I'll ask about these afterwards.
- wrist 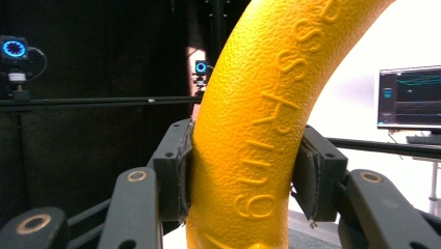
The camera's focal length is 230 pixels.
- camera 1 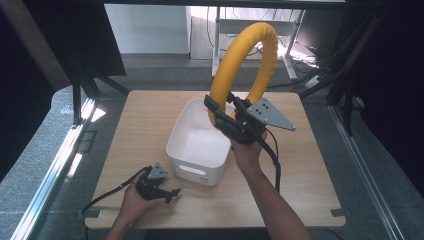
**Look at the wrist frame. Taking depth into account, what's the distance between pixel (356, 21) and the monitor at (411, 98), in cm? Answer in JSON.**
{"answer_cm": 157.9}

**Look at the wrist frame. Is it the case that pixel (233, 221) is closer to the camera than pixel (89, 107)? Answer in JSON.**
{"answer": true}

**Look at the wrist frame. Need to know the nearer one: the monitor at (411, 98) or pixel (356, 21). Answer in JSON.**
{"answer": "pixel (356, 21)"}

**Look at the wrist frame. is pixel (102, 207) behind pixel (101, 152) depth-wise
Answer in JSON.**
{"answer": false}

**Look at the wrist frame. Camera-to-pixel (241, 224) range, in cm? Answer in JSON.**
{"answer_cm": 7.6}

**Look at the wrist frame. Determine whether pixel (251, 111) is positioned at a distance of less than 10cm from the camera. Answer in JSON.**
{"answer": true}

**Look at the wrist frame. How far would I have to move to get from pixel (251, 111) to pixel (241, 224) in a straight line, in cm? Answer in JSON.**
{"answer_cm": 3.8}

